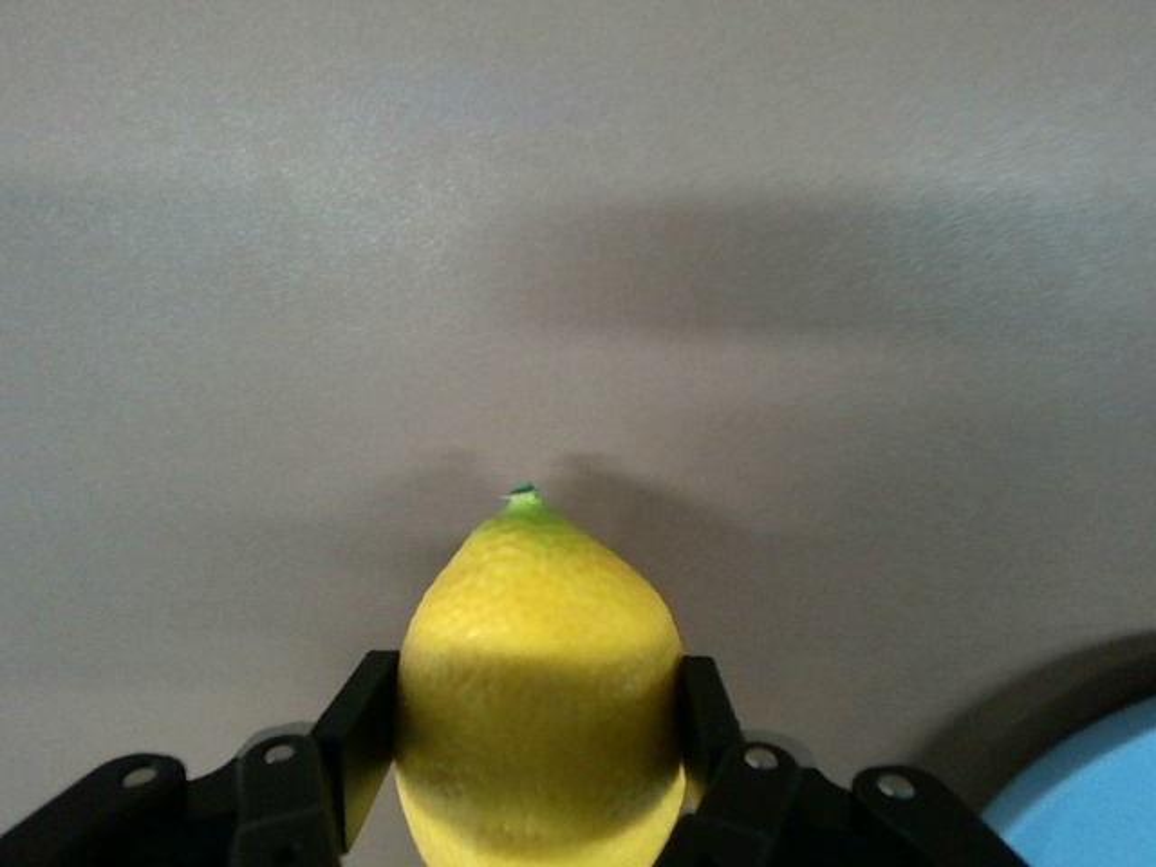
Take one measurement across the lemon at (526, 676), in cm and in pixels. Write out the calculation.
Real size ≈ 5.7 cm
Endpoints: (400, 676), (674, 676)
Apparent size = 674 - 400 = 274 px
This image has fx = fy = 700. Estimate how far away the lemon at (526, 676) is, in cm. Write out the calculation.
Depth = focal length × real size / apparent size = 700 × 5.7 / 274 = 14.6 cm
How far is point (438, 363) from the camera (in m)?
0.180
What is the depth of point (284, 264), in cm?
17.4
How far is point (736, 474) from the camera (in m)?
0.187
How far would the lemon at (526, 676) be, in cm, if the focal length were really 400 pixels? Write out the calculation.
Depth = focal length × real size / apparent size = 400 × 5.7 / 274 = 8.3 cm
